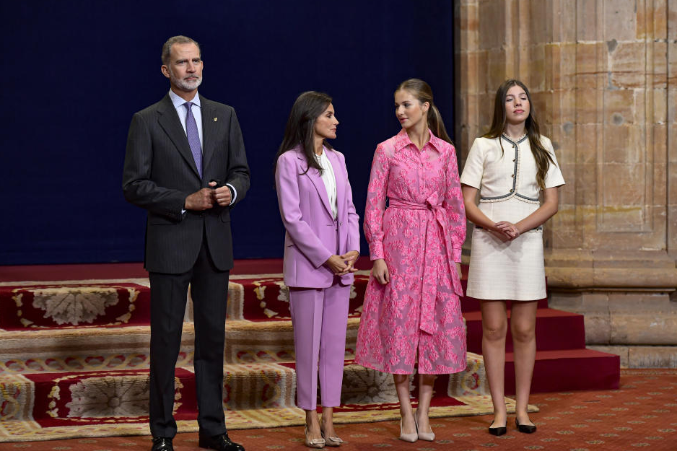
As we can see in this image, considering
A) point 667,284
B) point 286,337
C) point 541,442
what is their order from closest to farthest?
point 541,442 < point 286,337 < point 667,284

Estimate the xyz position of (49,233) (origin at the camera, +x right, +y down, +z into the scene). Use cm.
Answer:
(-189, 5, 1267)

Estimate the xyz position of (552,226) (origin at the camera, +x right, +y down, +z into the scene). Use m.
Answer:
(1.37, 0.01, 12.41)

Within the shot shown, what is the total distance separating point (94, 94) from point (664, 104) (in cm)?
370

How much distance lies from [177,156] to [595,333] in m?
5.15

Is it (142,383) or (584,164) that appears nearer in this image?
(142,383)

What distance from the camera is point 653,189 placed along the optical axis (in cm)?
1226

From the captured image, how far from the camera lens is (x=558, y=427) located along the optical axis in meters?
8.62

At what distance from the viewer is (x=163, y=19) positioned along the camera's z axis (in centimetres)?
1299

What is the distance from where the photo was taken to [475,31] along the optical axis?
13.5m

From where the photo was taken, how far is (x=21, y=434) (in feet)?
26.5

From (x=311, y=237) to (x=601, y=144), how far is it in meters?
4.89

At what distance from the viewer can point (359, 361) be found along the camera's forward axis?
8289 mm

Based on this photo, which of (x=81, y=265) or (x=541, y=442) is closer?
(x=541, y=442)

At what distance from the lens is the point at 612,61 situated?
1219 centimetres

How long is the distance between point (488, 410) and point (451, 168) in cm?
152

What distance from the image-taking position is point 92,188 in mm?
12797

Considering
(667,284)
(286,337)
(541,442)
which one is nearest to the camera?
(541,442)

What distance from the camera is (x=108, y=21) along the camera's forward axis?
503 inches

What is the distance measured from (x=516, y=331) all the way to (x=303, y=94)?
58.4 inches

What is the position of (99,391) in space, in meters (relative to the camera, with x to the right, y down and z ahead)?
(-1.08, 0.75, 8.77)

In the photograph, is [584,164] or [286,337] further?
[584,164]

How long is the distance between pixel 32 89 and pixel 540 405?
4595 millimetres
